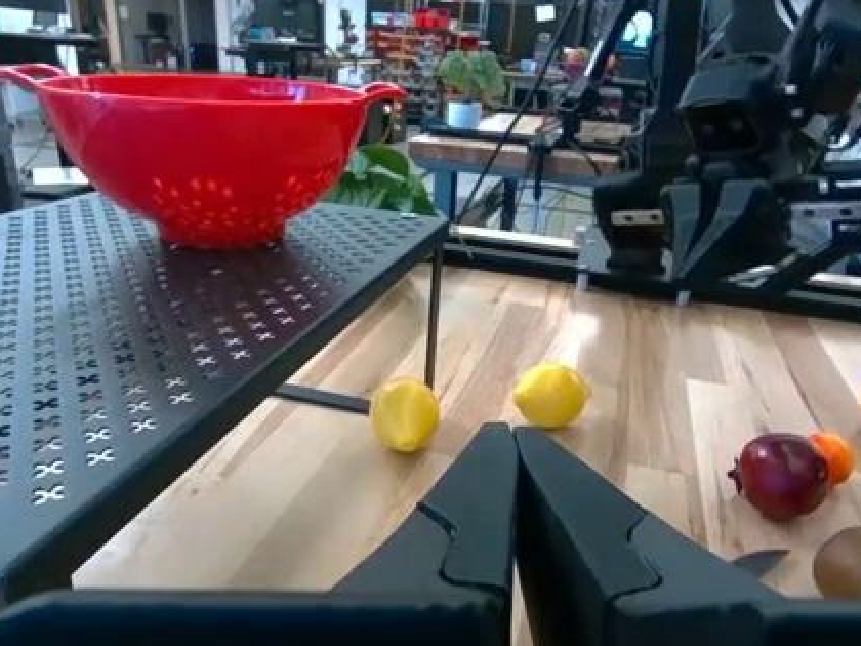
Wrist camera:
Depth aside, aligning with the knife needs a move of 15.5 cm right and 16.5 cm down.
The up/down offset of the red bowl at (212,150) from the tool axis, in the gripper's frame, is 4.0 cm up.
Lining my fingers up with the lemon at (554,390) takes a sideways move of 5.8 cm right.
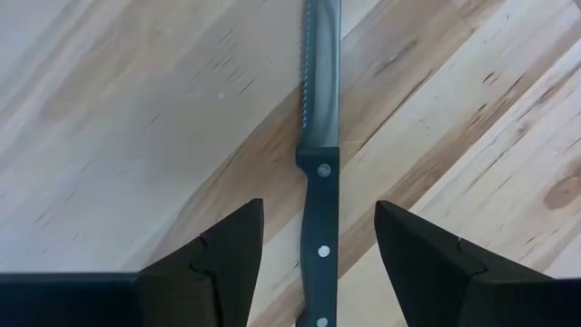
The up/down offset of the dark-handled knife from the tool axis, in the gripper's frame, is 1.6 cm up.
